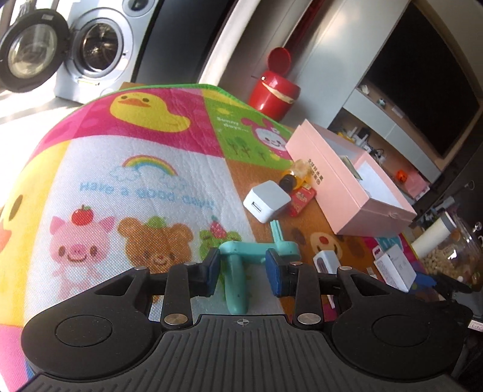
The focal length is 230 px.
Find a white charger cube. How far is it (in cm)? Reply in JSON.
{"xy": [267, 200], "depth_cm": 22.5}
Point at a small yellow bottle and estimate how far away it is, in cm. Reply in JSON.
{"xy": [294, 178], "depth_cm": 28.5}
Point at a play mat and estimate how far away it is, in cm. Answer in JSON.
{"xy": [136, 181], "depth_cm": 18.6}
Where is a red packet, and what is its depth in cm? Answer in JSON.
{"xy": [302, 199], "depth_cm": 28.0}
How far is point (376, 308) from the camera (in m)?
0.059
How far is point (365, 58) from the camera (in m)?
1.277
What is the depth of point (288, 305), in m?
0.171
